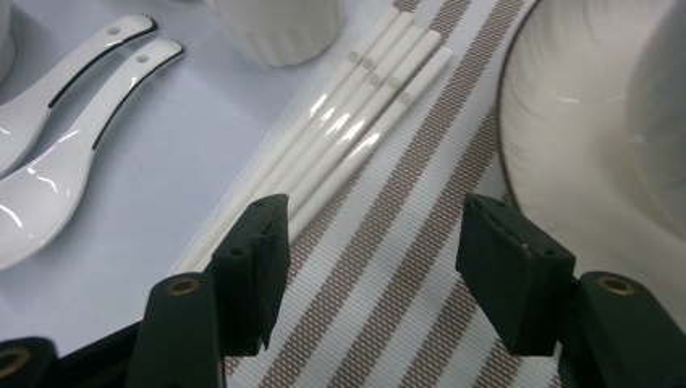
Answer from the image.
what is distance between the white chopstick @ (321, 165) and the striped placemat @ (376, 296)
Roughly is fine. 6 cm
